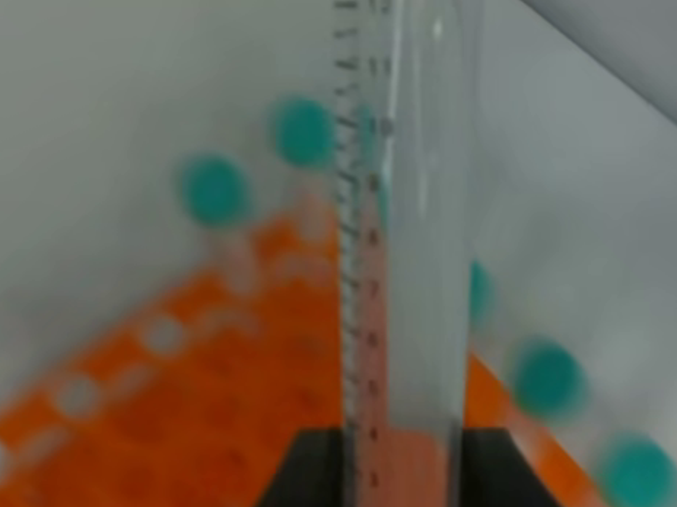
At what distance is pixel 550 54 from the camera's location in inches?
18.14

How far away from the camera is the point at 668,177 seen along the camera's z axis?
0.429 meters

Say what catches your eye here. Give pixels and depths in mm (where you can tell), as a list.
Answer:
- clear tube [406, 206]
- rack [151, 424]: 311 mm

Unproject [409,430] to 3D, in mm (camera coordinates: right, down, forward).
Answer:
(9, 23, 116)

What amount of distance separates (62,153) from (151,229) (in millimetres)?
59

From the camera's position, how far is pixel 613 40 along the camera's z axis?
1.482 feet

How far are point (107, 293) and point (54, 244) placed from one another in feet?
0.115

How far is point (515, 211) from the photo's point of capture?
418 millimetres

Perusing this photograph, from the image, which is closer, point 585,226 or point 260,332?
point 260,332

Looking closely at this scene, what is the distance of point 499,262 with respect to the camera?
0.405m

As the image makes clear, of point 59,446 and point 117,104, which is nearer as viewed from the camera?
point 59,446

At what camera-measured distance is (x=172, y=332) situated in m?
0.324

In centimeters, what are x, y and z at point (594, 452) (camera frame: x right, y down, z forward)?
(8.0, 6.2, 27.6)

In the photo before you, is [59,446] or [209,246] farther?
[209,246]

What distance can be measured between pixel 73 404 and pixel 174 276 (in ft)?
0.312

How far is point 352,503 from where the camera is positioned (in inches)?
4.29

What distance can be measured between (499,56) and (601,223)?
106 millimetres

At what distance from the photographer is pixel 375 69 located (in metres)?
0.108
